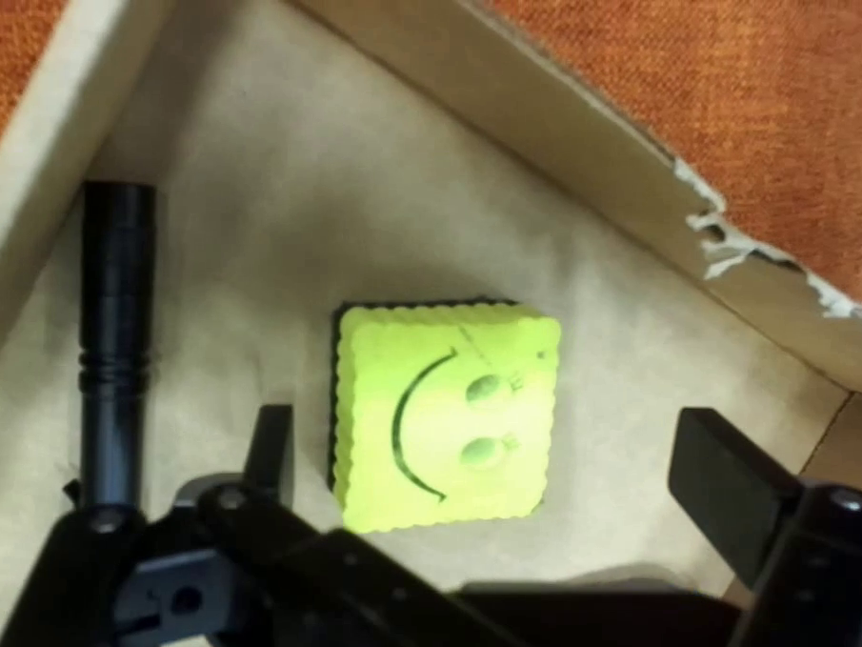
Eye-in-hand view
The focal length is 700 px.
Can the hand, opened 2.5 centimetres, get around the yellow box at (453, 418)? Reply YES or NO.
NO
how far apart the yellow box at (453, 418) and the black flashlight-like cylinder at (114, 333)
Measure in centimeters. Roughly is fine.
8
